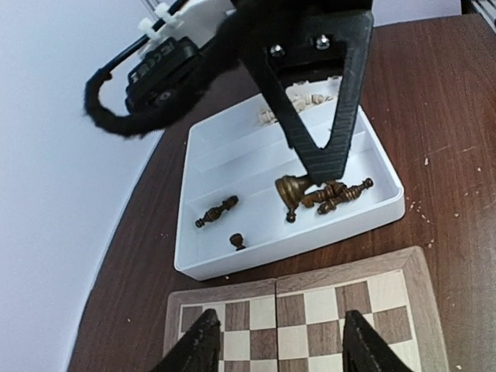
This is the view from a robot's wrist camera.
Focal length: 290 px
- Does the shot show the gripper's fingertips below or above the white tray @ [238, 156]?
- Below.
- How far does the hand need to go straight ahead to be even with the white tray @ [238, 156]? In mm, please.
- Approx. 353 millimeters.
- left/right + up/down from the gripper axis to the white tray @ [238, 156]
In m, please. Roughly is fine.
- 0.07 meters left / 0.07 meters down.
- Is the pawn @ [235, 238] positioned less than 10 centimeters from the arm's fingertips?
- No.
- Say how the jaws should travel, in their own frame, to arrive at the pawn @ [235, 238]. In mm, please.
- 56 millimeters left / 123 millimeters down / 213 millimeters forward.
